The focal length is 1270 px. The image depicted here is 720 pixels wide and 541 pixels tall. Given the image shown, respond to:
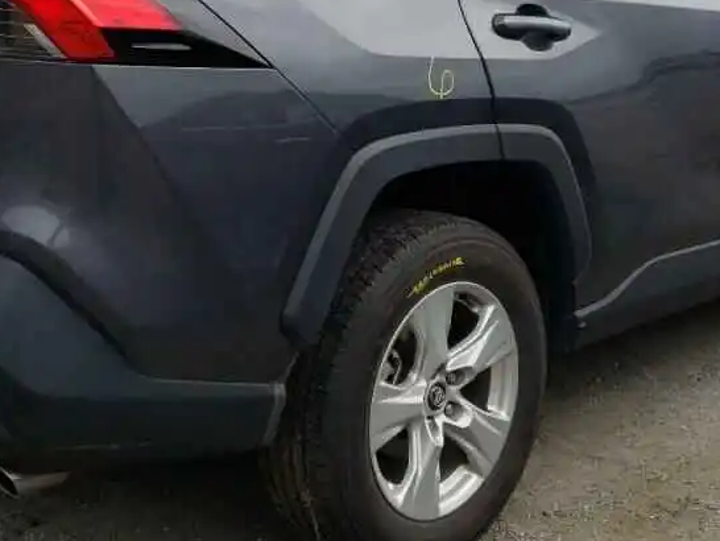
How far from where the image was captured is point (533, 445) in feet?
10.7

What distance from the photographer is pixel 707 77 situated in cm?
338

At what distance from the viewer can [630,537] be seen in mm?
3070

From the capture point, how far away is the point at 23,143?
2.14 m

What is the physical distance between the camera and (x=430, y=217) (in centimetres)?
276

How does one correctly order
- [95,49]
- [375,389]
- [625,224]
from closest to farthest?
[95,49] → [375,389] → [625,224]

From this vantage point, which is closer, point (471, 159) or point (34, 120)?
point (34, 120)

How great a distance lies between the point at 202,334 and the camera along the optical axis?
2333 millimetres

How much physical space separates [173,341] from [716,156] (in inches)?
70.7

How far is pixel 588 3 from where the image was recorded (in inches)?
119

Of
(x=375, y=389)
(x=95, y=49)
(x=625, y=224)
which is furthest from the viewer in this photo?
(x=625, y=224)

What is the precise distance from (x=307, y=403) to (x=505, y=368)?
23.5 inches

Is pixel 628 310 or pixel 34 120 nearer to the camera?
pixel 34 120

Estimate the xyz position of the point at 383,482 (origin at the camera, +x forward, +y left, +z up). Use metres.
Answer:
(2.73, -0.05, -0.44)

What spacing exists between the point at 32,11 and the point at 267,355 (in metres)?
0.79

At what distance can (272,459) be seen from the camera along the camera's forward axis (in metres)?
2.64

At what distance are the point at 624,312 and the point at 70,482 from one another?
1490 millimetres

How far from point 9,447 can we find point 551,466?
1.64 metres

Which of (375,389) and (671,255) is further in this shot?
(671,255)

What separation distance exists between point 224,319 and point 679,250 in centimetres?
155

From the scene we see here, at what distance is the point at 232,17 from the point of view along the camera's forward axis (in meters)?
2.27

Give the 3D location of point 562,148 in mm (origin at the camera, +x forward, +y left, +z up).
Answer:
(2931, -466, 283)

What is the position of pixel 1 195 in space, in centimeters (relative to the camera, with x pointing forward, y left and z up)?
(216, 61, 13)
